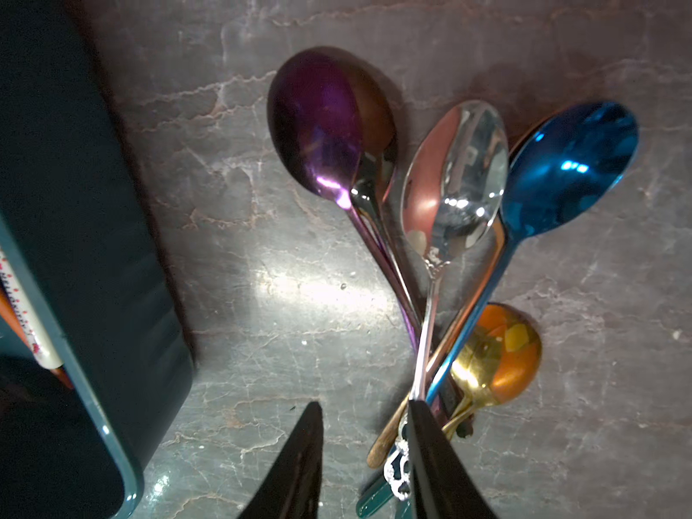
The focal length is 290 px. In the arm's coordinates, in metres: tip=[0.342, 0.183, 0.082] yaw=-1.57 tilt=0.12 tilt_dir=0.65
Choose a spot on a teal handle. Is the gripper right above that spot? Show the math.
Teal handle: at (376, 496)
Going straight down, the gripper lands at: (375, 304)
Error right in the image ≈ 0.003 m
Error up in the image ≈ -0.140 m
Image right, in the arm's axes = (cos(yaw), sin(yaw)) = (cos(-1.57), sin(-1.57)) = (0.001, -1.000)
Image up, in the arm's axes = (-sin(yaw), cos(yaw)) = (1.000, 0.001)
Move = error right × image right + error up × image up = 0.003 × (0.001, -1.000) + (-0.140) × (1.000, 0.001) = (-0.140, -0.003) m
Goal = tip + move = (0.342, 0.183) + (-0.140, -0.003) = (0.202, 0.180) m
Distance to move = √((-0.140)² + (-0.003)²) = 0.140 m
Lined up (within 0.02 m)? 0.140 ≥ 0.02, so no
